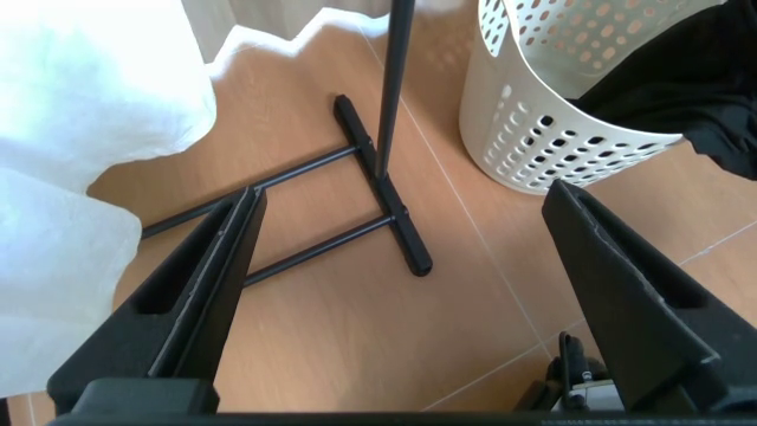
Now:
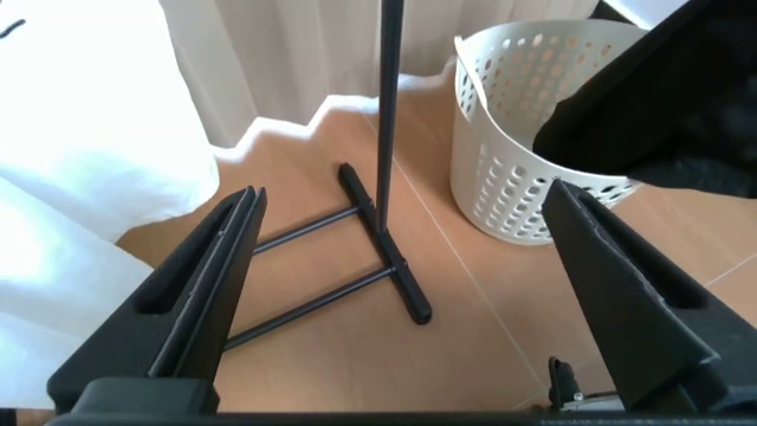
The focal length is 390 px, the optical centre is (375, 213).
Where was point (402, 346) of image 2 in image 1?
[400, 299]
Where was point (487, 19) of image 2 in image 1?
out of view
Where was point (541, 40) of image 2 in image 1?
out of view
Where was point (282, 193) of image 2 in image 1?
[270, 128]
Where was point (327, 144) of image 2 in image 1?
[319, 69]
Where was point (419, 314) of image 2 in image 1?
[418, 266]
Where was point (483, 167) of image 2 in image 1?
[503, 111]
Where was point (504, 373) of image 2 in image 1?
[503, 328]
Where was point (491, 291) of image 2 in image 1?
[496, 243]
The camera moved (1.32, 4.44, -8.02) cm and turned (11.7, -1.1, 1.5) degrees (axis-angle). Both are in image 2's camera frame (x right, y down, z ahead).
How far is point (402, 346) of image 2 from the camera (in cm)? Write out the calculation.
Same point in image 1: (400, 299)
Lens distortion: small
Without the rotation = (400, 299) rotated by (-11.7, 1.1, -1.5) degrees = (413, 387)
Shift in y = 387 - 346 = 41 px
Pixels from centre = 387 - 213 = 174 px
Depth = (focal length * move down - pixels from centre * move ahead) / shift = (390 * 4.44 - 174 * (-8.02)) / 41 = (1731.6 - (-1395.48)) / 41 = 3127.08 / 41 = 76.3 cm
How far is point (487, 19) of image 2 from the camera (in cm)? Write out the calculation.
Same point in image 1: out of view, so can't triangulate
Estimated depth ~ 106.1 cm
